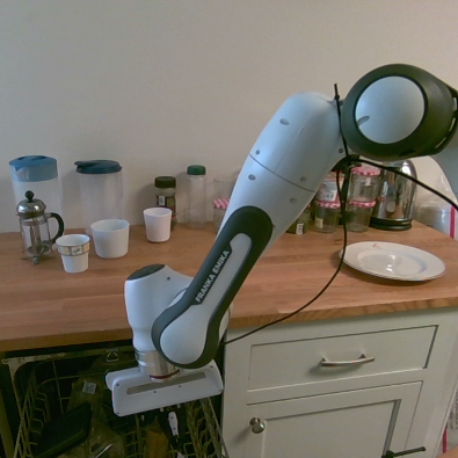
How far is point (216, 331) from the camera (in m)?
0.649
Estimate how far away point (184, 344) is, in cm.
64.8
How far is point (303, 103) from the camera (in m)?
0.585
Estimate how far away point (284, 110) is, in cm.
60.1
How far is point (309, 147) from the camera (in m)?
0.588
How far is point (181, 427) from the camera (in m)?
0.853
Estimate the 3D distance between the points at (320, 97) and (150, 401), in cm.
55.5
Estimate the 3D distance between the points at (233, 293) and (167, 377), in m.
0.244
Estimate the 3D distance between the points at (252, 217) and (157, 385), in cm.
36.7
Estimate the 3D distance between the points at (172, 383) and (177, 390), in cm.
1.7
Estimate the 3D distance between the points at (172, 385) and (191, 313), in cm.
22.7
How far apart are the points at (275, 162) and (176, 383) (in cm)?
42.2
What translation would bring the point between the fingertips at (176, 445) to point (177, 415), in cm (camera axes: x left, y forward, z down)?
-0.3, -3.0, -6.6
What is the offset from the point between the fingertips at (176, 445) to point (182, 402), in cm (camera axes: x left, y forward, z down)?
-1.1, -3.5, -9.0
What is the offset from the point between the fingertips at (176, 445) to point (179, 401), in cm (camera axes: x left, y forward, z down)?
-0.5, -4.4, -9.5
